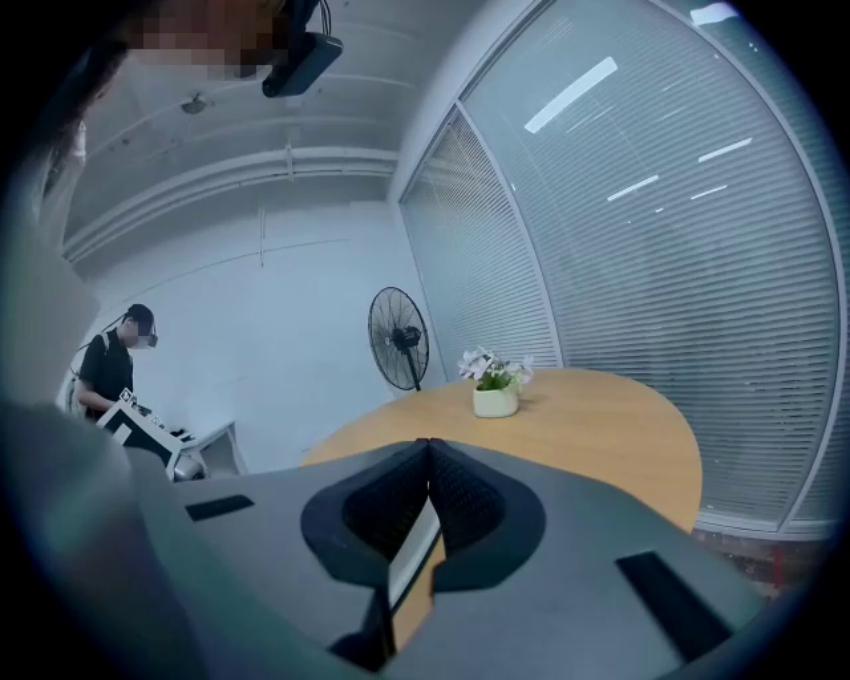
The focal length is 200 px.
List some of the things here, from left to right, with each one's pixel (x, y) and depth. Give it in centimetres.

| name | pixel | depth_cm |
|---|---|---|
| black fan | [397, 331] | 148.3 |
| potted white flower | [498, 388] | 50.5 |

